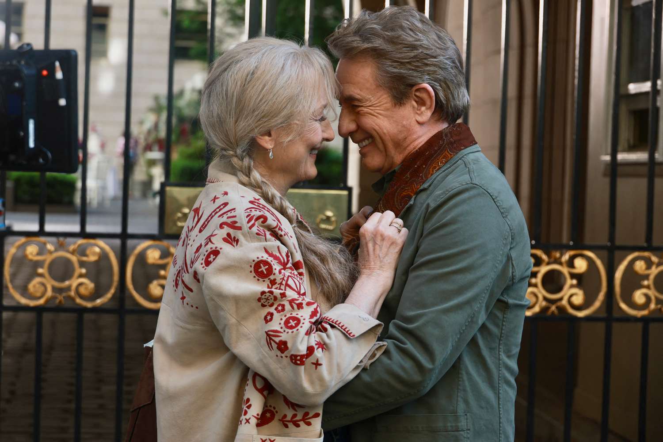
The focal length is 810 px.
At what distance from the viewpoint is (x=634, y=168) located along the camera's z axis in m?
4.76

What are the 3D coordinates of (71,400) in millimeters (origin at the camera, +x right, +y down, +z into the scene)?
(-1902, 1316, 5926)

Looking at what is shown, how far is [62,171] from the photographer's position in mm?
3020

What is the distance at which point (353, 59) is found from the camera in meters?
2.10

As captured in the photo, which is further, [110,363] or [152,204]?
[152,204]

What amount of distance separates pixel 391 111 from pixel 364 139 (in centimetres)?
14

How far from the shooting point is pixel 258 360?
166 cm

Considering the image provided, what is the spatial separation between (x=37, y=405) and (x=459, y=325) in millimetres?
2123

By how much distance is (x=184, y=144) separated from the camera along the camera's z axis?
2225cm

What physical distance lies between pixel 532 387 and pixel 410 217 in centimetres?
172

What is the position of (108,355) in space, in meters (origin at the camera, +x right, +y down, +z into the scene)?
(-2.03, 1.22, 7.35)

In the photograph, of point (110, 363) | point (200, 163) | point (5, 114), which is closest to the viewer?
point (5, 114)

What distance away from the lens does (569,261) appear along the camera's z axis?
3.59m

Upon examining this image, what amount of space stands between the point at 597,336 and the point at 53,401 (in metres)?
3.85

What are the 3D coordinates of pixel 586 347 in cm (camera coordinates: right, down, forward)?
(173, 86, 549)

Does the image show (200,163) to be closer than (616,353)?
No

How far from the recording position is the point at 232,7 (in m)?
20.2

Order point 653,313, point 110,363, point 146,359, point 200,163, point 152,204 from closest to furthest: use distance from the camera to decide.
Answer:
1. point 146,359
2. point 653,313
3. point 110,363
4. point 200,163
5. point 152,204

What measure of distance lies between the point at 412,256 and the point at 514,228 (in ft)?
0.80

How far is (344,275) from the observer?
1925 millimetres

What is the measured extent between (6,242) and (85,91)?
917cm

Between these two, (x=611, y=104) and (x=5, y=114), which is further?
(x=611, y=104)

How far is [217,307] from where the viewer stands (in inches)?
65.4
